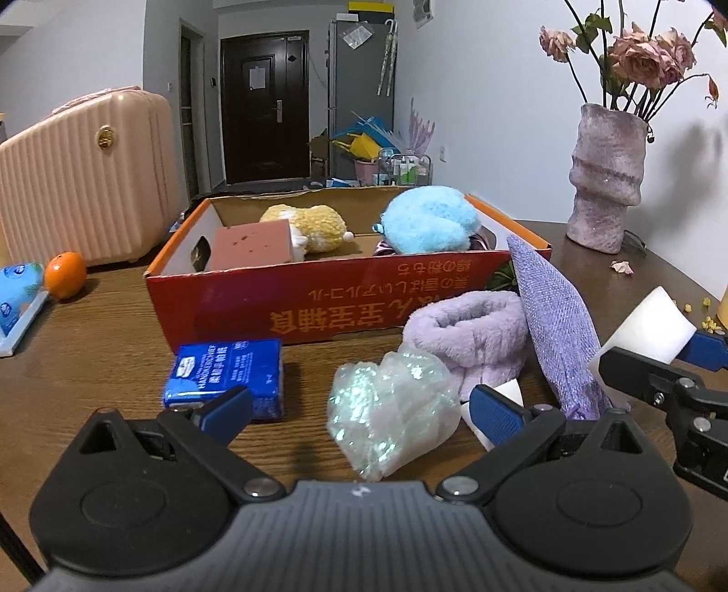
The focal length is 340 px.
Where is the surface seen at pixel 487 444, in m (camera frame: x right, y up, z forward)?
(0.072, -0.080, 0.175)

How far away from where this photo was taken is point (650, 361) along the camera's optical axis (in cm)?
10.0

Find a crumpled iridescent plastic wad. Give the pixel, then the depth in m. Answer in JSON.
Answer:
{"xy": [391, 412], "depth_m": 0.142}

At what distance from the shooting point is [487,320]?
193mm

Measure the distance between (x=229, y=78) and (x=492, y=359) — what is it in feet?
15.868

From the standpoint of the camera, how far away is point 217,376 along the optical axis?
0.187m

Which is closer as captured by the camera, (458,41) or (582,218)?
(582,218)

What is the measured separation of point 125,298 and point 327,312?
25.2 centimetres

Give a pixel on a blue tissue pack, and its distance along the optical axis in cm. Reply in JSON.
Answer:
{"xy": [228, 371], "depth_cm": 19.3}

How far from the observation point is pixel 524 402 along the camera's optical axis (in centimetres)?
20.8

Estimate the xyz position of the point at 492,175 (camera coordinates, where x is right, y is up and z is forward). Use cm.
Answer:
(51.5, 50.9, 120.8)

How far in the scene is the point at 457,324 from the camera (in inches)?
7.64

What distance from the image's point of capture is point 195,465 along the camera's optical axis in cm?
6.7

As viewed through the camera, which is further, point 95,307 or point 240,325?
point 95,307

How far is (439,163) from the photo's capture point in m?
1.745

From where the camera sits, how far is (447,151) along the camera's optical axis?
1.618m

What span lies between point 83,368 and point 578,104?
1120 millimetres

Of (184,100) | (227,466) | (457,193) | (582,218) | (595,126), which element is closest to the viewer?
(227,466)

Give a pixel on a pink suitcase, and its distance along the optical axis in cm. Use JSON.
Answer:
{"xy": [82, 182], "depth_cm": 30.1}

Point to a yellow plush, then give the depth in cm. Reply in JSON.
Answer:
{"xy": [310, 223], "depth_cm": 36.9}

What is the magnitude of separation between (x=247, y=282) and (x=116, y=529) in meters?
0.193

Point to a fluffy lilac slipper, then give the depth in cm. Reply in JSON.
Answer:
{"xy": [469, 333], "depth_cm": 18.7}

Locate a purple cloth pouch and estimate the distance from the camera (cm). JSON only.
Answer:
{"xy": [555, 328], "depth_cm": 17.6}
